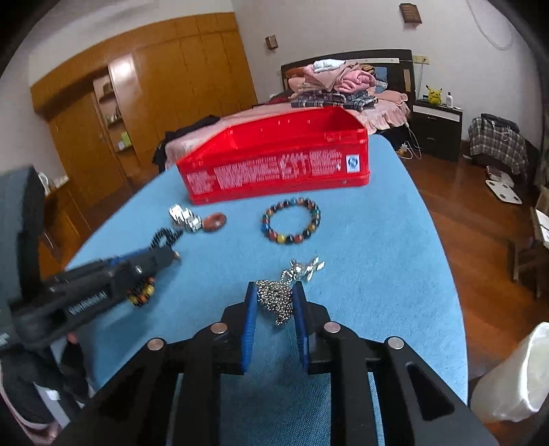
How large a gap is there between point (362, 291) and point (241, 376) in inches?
3.70

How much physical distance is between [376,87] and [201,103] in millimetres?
2580

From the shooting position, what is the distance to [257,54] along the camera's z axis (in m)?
2.580

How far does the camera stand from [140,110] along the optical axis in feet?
7.239

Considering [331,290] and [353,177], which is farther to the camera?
[353,177]

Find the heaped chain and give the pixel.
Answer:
(274,298)

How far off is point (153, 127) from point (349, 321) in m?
3.389

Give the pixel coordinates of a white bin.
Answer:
[514,373]

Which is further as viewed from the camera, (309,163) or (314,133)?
(314,133)

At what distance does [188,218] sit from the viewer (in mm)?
233

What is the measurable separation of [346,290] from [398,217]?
9.7 centimetres

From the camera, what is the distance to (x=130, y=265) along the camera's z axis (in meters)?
0.118

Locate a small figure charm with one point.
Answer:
(305,267)

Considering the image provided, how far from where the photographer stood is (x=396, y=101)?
140.1 cm

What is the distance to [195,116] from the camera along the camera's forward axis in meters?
2.800

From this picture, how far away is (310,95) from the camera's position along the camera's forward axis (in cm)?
127.4

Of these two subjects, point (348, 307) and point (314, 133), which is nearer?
point (348, 307)

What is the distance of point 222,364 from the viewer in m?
0.060

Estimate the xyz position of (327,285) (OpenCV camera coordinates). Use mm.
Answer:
(37, 36, 140)

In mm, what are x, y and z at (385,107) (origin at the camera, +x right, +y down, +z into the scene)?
(877, -1001, 1279)
